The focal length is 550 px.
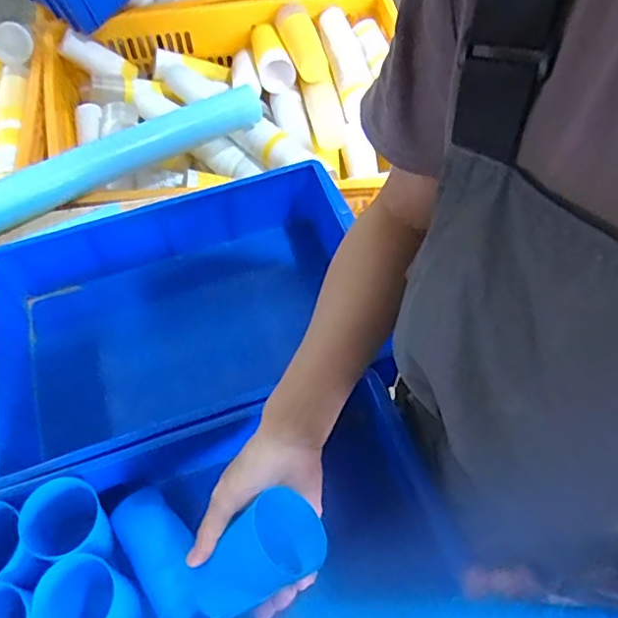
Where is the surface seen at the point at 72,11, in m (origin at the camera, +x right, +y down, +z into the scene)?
(-0.404, -0.509, 0.915)

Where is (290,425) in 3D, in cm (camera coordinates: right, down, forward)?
(-1.4, 8.9, 42.2)

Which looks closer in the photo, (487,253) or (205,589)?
(487,253)

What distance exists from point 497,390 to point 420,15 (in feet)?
0.647

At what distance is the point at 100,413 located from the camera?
600 millimetres

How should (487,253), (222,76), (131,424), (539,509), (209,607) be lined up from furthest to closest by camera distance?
(222,76) → (131,424) → (209,607) → (539,509) → (487,253)

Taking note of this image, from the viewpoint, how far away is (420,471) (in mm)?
428

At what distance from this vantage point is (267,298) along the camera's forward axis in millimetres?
685

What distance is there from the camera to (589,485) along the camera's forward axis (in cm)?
25.3

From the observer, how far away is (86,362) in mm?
620

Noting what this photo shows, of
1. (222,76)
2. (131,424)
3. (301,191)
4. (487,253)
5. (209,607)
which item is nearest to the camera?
(487,253)

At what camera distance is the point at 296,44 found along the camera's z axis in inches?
38.31

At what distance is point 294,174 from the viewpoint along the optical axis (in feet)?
2.170

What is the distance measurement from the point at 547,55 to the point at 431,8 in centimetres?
7.8

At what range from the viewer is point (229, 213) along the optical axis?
0.669 m

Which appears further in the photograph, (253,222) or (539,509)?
(253,222)

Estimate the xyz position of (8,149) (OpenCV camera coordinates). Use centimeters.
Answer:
(-46.0, -24.4, 82.0)

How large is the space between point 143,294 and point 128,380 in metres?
0.111

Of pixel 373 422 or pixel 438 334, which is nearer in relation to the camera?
pixel 438 334

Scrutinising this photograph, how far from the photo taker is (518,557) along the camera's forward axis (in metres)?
0.351

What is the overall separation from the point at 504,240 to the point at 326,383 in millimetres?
210

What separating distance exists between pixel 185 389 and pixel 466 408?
1.316ft

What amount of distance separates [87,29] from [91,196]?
392 mm
